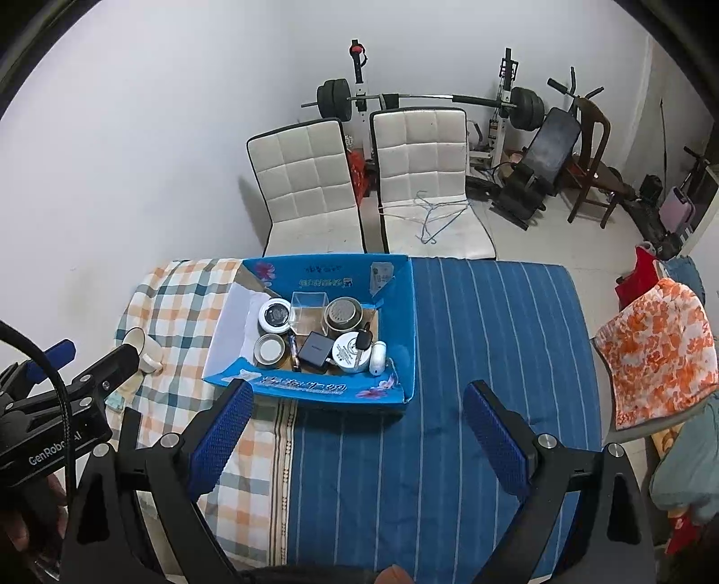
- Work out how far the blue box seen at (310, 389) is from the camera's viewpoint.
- 39.8cm
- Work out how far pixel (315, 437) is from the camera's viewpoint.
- 42.4cm
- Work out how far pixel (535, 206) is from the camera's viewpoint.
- 138.0cm
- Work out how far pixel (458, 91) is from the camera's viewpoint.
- 146.8cm
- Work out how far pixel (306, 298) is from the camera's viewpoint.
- 52.4cm
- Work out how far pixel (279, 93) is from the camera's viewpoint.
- 130.4cm
